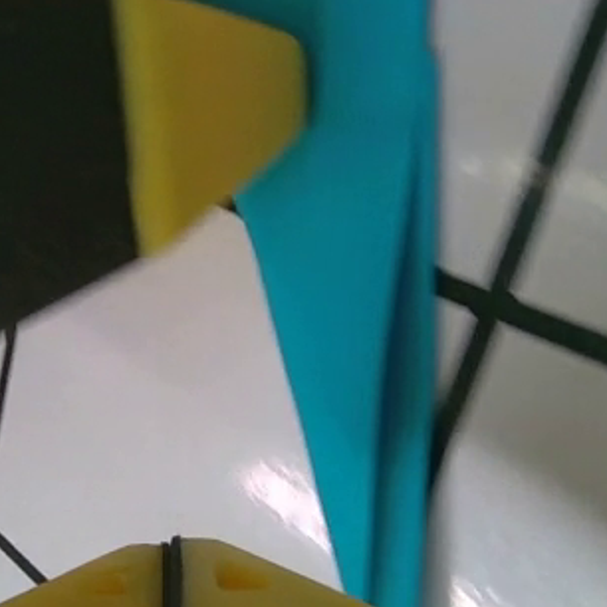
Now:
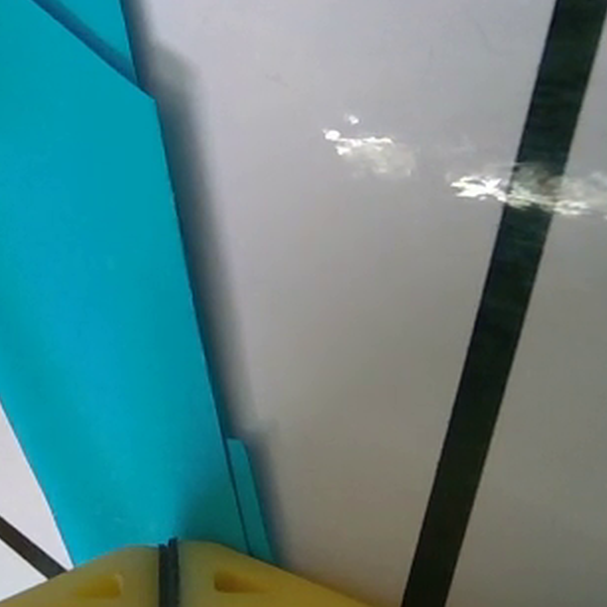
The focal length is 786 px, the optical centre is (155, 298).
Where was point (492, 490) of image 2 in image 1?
out of view
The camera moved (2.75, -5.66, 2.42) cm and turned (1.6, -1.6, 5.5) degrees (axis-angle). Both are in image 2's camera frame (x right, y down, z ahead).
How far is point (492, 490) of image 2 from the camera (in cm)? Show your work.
Match in image 1: out of view, so can't triangulate
Depth ≈ 6.8 cm
